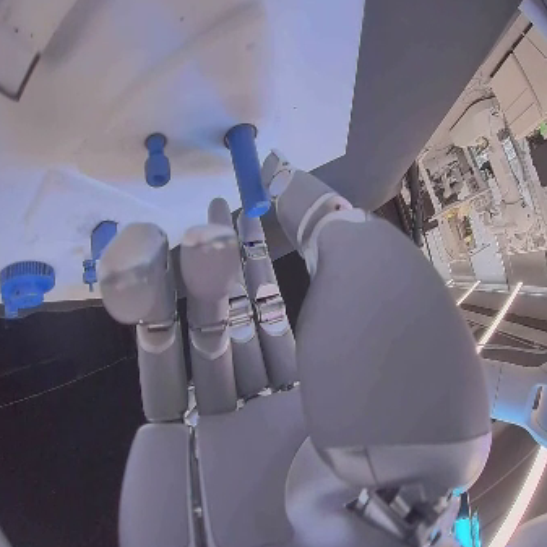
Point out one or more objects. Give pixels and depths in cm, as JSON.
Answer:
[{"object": "shorter blue stud", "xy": [156, 158], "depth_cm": 9.6}, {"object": "blue peg", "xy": [247, 169], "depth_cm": 11.5}]

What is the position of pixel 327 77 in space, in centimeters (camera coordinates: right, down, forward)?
(3.0, -9.6, 10.9)

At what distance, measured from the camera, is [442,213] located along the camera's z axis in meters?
2.22

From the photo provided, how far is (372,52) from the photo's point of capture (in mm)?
98

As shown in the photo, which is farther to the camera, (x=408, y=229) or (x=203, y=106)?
(x=408, y=229)

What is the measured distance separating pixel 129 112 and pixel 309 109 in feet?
0.36

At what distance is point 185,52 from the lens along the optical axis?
0.07 m

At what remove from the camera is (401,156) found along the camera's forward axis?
0.28m

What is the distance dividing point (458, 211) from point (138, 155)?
336.3cm

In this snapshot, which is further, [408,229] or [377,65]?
[408,229]

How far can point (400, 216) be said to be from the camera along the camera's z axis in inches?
25.00

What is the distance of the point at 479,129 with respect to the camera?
1.32 meters

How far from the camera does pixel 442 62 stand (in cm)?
11.0

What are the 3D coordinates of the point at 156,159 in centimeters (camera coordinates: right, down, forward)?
(-5.9, -4.4, 9.6)

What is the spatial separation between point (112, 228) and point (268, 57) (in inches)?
5.60

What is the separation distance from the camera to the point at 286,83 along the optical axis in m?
0.10

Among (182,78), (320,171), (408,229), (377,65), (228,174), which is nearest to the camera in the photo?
(182,78)

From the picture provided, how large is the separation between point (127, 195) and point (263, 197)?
0.10 m
